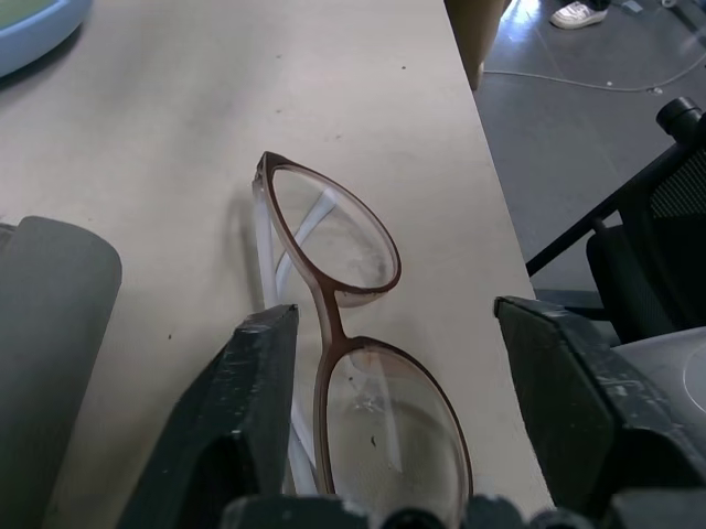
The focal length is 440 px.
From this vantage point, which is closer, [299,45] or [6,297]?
[6,297]

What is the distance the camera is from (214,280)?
0.14 m

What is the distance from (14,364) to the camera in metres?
0.09

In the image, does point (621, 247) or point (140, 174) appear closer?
point (140, 174)

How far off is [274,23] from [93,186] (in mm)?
140

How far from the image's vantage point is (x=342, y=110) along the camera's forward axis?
0.20 metres

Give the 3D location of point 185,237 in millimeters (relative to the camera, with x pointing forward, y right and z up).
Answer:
(147, -57, 10)

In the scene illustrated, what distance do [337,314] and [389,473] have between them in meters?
0.04

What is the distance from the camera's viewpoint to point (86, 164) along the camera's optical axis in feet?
0.53

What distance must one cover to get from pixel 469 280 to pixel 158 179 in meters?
0.12

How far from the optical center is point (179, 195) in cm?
15.7

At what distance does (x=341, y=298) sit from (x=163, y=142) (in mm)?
102

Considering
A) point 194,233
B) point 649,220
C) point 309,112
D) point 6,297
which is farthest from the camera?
point 649,220

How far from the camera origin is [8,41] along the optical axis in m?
0.16

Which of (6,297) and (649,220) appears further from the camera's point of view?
(649,220)

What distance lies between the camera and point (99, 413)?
0.371ft

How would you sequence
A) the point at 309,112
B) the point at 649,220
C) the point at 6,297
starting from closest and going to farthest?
the point at 6,297 < the point at 309,112 < the point at 649,220

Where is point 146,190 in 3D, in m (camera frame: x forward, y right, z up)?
(0.157, -0.076, 0.028)

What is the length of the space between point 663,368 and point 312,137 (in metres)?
0.36

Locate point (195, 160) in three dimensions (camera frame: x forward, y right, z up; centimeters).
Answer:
(16.9, -6.1, 4.2)

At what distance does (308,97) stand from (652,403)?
184mm

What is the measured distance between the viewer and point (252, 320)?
9.0 cm

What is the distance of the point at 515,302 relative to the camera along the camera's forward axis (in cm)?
10.1
